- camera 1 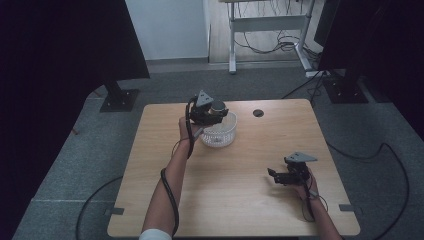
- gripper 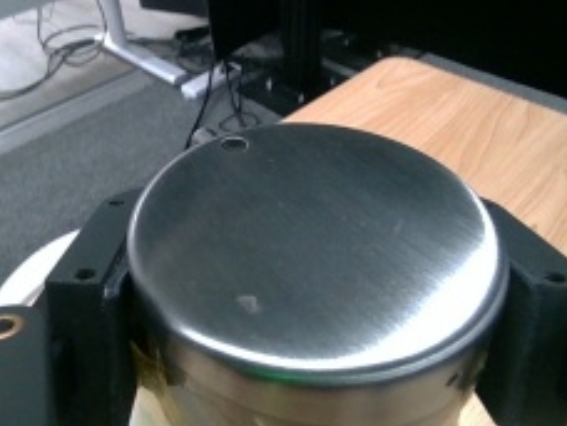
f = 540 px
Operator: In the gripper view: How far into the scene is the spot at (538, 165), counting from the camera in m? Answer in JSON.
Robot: {"result_m": 0.43}
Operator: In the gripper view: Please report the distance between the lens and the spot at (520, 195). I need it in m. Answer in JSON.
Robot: {"result_m": 0.41}
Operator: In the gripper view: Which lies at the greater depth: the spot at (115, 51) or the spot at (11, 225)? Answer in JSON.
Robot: {"result": "spot at (115, 51)"}
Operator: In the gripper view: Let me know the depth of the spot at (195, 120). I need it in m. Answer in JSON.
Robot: {"result_m": 1.61}
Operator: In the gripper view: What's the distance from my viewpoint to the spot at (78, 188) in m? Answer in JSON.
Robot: {"result_m": 1.39}
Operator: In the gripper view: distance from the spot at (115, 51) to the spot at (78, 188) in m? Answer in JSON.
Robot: {"result_m": 0.77}
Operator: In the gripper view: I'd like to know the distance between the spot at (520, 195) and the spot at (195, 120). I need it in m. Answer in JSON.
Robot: {"result_m": 1.31}
